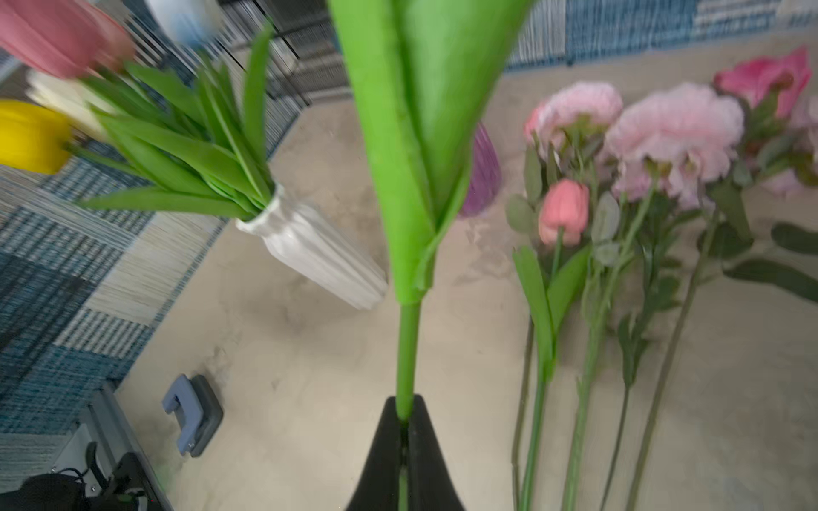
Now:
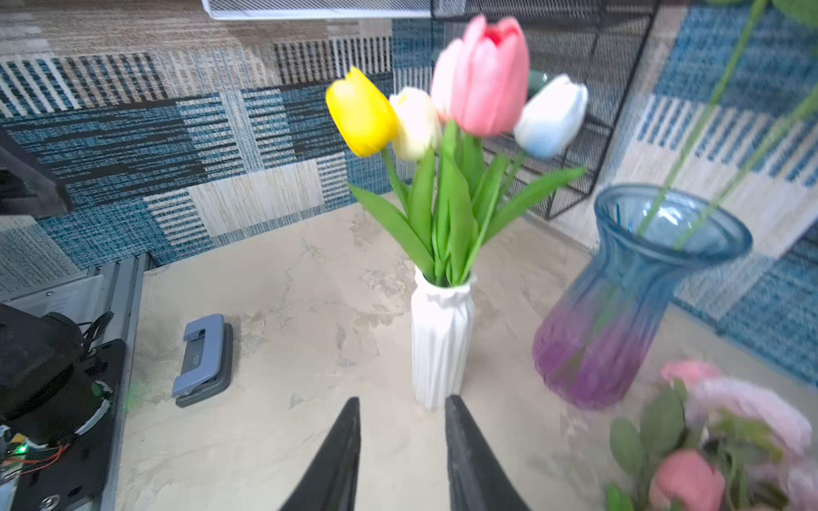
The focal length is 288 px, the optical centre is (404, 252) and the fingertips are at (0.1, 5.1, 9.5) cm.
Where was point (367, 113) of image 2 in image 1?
[7, 135]
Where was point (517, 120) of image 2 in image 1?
[100, 27]
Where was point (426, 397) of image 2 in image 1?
[358, 301]
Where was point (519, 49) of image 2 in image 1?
out of view
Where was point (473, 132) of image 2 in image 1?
[76, 74]
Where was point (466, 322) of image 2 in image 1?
[311, 226]
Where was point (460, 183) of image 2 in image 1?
[137, 125]
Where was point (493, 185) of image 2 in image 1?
[191, 103]
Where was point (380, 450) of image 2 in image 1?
[351, 363]
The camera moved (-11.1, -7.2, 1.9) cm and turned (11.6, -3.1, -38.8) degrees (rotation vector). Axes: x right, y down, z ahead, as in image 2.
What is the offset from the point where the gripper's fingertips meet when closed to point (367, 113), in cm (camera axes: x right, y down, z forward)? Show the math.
Match in image 1: (7, 135)
Lens distortion: small
Corrected for the turn = (7, 135) rotated by (-11.6, 3.1, 38.8) degrees = (205, 24)
Disparity in x = 205 − 367 = -162 px
Pixels from centre = 205 − 404 = -199 px
Depth = (focal length × move right − pixels from centre × move ahead) ÷ disparity = (288 × (-11.1) − (-199) × 1.9) ÷ (-162) = (-3196.8 − (-378.1)) ÷ (-162) = -2818.7 ÷ (-162) = 17.4 cm
Right of the camera ≈ -2.2 cm
Down from the camera ≈ -7.9 cm
Offset = (right, down, depth) − fingertips = (-2.2, -7.9, 17.4) − (0.1, 5.1, 9.5) = (-2.3, -13.0, 7.9) cm
Would the fingertips close on that exact spot? no
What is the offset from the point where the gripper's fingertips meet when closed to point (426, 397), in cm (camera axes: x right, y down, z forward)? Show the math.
Match in image 1: (358, 301)
Lens distortion: small
Corrected for the turn = (358, 301) rotated by (-11.6, 3.1, 38.8) degrees = (331, 322)
Disparity in x = 331 − 426 = -95 px
Pixels from centre = 331 − 404 = -73 px
Depth = (focal length × move right − pixels from centre × move ahead) ÷ disparity = (288 × (-11.1) − (-73) × 1.9) ÷ (-95) = (-3196.8 − (-138.7)) ÷ (-95) = -3058.1 ÷ (-95) = 32.2 cm
Right of the camera ≈ 2.5 cm
Down from the camera ≈ 15.1 cm
Offset = (right, down, depth) − fingertips = (2.5, 15.1, 32.2) − (0.1, 5.1, 9.5) = (2.4, 10.0, 22.7) cm
Would the fingertips close on that exact spot? no
